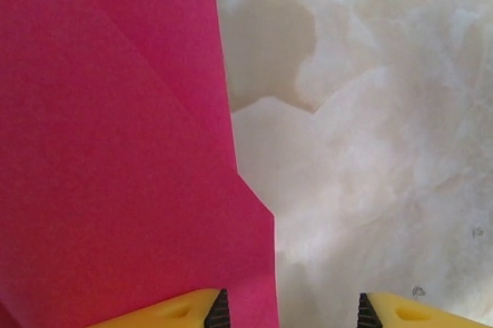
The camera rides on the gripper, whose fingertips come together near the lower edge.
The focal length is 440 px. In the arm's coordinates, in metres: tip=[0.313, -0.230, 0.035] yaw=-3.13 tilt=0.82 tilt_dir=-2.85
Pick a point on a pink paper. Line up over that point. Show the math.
Pink paper: at (94, 207)
Where the gripper would land: (250, 286)
Error right in the image ≈ -0.034 m
Error up in the image ≈ 0.029 m
Image right, in the arm's axes = (cos(yaw), sin(yaw)) = (cos(-3.13), sin(-3.13)) = (-1.000, -0.012)
Image up, in the arm's axes = (-sin(yaw), cos(yaw)) = (0.012, -1.000)
Move = error right × image right + error up × image up = -0.034 × (-1.000, -0.012) + 0.029 × (0.012, -1.000) = (0.034, -0.029) m
Target = tip + move = (0.313, -0.230) + (0.034, -0.029) = (0.347, -0.259) m
Distance to move = √(0.034² + (-0.029)²) = 0.045 m
Lined up already (within 0.02 m)? 0.045 ≥ 0.02, so no
